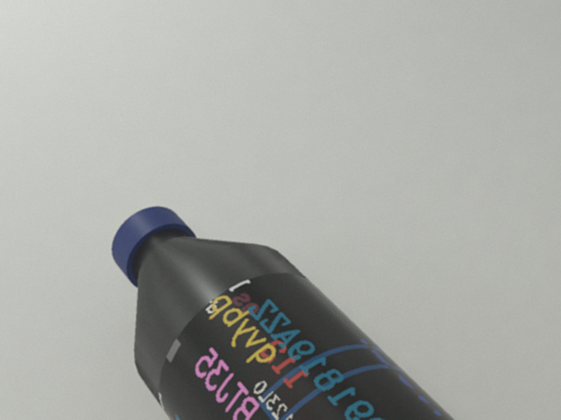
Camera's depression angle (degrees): 38
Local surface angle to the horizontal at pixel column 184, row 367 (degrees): 55
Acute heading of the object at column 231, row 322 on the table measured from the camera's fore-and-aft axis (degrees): 32
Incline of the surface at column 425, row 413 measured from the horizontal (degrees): 29
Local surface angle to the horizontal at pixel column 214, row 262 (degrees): 5
